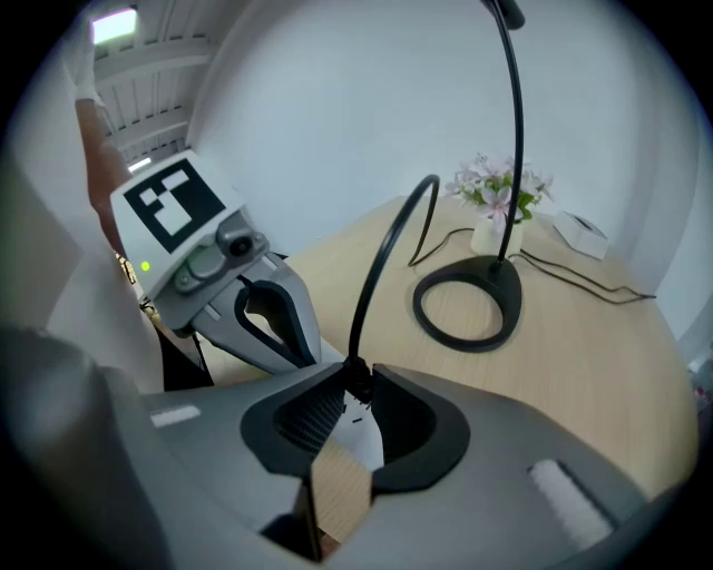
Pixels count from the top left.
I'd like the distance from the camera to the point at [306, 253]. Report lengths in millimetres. 419
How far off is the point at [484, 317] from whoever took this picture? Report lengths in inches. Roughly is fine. 8
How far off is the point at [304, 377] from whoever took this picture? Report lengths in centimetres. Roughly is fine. 8
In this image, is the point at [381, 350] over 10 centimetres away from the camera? yes
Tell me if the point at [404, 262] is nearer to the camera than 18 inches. yes
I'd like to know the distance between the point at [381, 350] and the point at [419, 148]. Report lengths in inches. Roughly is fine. 34
